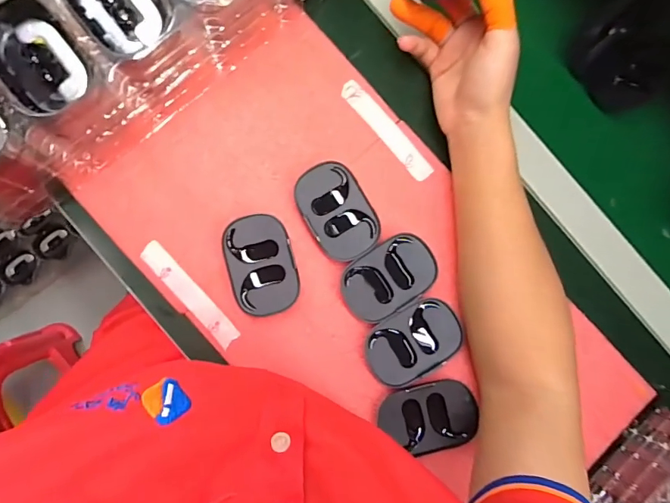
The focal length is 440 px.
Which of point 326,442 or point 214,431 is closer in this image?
point 214,431

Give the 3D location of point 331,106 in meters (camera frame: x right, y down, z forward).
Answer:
(-0.003, -0.136, 0.415)

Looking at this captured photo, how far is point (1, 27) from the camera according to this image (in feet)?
1.021

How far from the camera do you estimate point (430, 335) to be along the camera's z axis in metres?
0.398

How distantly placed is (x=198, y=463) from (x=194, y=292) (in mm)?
188

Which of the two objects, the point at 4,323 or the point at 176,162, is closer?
the point at 176,162

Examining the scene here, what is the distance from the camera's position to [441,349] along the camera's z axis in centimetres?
39.7

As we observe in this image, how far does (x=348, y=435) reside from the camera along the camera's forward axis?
29.5 centimetres

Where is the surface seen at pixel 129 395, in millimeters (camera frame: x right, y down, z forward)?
(-109, 77, 229)

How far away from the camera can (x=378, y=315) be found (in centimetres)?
39.3

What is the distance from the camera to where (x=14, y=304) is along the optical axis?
38.82 inches

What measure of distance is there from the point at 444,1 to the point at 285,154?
0.196 meters

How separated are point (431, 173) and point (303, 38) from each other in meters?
0.177

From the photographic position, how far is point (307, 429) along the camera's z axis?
11.04 inches

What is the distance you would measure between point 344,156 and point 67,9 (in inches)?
9.65

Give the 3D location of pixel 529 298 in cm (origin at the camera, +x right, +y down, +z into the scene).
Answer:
(15.3, 3.7, 36.1)

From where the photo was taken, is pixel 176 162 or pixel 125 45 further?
pixel 176 162

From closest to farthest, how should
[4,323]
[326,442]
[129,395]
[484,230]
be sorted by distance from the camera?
[129,395] → [326,442] → [484,230] → [4,323]

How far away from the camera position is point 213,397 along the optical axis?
25.9cm

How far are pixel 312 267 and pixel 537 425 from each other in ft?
0.703

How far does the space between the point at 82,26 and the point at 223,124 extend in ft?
0.423

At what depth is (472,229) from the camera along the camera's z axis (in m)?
0.384

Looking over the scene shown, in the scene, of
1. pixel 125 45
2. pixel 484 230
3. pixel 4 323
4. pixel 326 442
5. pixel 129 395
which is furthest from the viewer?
pixel 4 323
